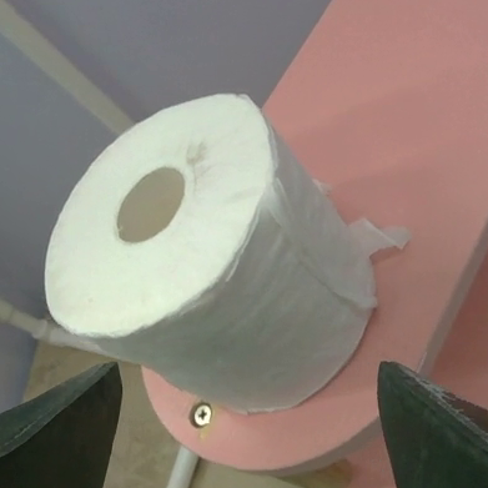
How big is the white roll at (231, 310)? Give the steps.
Actual span ≈ 14.4 cm
Endpoints: (107, 149), (301, 401)
Span in the image = √((301 - 107)² + (401 - 149)²) = 318 px
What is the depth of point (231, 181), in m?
0.193
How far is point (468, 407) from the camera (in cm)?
10.0
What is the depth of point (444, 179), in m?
0.271
